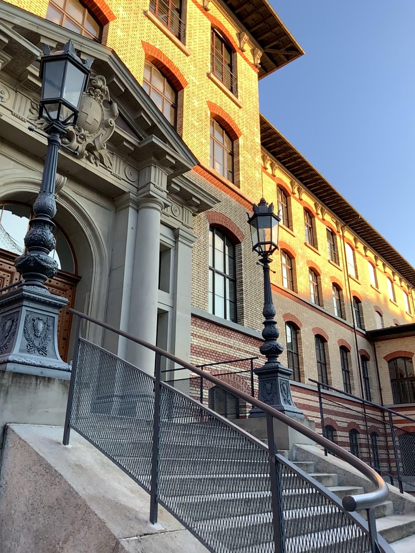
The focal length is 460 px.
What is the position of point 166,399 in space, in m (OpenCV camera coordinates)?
(-0.24, 0.78, 2.79)

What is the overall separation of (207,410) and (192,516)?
21.4 inches

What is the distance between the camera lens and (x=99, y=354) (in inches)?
137

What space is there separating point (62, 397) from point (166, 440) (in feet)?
4.75

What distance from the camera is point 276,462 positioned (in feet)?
6.70

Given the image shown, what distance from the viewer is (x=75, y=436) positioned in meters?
3.46

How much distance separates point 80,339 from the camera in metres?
3.68

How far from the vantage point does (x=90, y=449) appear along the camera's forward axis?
130 inches

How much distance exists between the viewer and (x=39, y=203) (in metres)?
4.59

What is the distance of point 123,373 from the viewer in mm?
3174

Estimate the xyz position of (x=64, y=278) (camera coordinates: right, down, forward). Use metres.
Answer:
(-1.39, 0.08, 4.49)

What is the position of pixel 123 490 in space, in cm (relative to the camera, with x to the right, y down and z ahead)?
(-52, 136, 285)

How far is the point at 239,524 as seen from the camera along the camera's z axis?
2.13 metres

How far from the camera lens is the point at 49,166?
15.6 feet

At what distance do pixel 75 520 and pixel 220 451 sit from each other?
101cm
